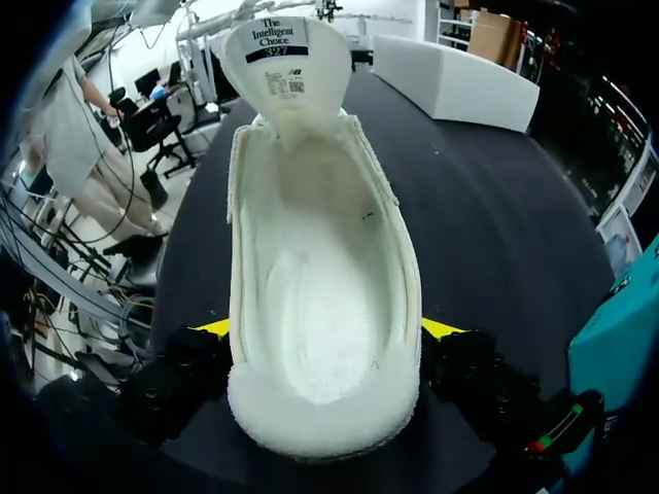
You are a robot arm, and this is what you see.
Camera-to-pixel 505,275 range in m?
I'd estimate 0.155 m.
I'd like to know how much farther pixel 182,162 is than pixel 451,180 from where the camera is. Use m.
The gap is 1.359 m.
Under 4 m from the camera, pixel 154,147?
yes
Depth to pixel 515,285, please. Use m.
I'd say 0.148 m.
